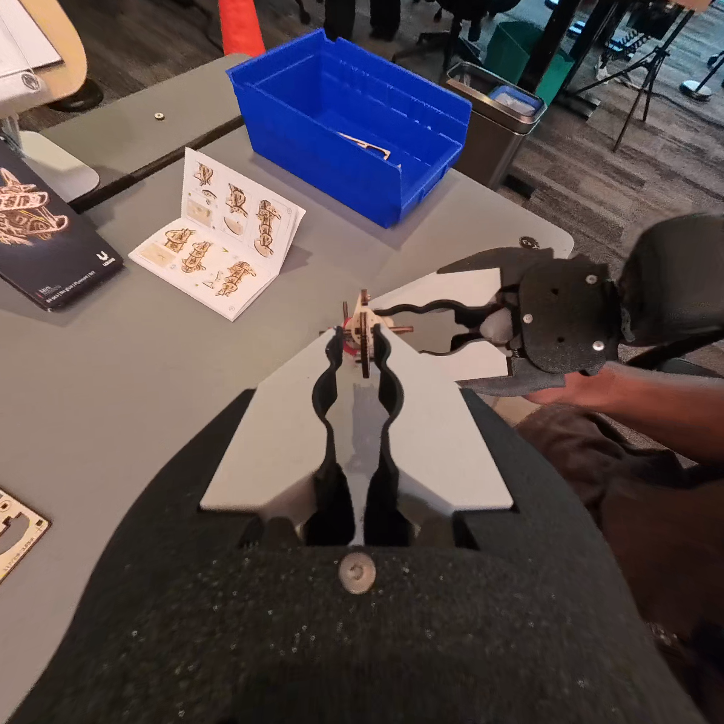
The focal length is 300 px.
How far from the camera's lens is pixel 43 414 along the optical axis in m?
0.299

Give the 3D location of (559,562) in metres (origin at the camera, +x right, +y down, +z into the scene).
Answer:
(0.035, 0.036, 0.055)

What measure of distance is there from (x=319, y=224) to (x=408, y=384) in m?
0.419

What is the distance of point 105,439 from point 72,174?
39.1cm

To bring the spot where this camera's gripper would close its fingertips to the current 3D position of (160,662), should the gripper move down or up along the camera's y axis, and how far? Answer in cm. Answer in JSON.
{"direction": "down", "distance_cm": 5.5}

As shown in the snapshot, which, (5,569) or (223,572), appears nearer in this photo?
(223,572)

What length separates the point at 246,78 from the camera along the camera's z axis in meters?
0.428

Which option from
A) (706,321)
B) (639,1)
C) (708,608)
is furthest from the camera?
(639,1)

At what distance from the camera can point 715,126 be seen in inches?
87.29

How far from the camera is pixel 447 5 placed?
1.590 m

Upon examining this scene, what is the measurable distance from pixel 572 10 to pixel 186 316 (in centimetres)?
167.4

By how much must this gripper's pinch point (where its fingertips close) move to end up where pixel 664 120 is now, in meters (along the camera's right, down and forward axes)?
(2.145, -1.698, 2.001)

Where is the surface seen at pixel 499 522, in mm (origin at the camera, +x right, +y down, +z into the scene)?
(28, 32, 61)

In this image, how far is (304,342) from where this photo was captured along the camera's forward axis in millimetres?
369

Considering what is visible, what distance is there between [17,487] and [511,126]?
5.351 ft

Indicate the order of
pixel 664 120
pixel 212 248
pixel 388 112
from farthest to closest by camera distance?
pixel 664 120 → pixel 388 112 → pixel 212 248

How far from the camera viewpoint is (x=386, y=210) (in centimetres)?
43.2

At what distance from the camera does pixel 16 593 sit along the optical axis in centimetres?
24.3

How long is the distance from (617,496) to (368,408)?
27.7 cm

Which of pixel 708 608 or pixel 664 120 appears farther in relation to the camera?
pixel 664 120

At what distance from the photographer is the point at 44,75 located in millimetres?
317

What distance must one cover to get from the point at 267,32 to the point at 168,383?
8.837 feet

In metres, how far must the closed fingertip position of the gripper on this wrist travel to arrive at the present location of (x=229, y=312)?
0.269

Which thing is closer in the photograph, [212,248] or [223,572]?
[223,572]

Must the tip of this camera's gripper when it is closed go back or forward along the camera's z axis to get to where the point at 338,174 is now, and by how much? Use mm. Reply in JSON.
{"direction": "forward", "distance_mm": 276}

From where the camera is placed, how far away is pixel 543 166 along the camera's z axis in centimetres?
172.7

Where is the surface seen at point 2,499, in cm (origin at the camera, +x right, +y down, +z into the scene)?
(-31.2, 11.9, 26.3)
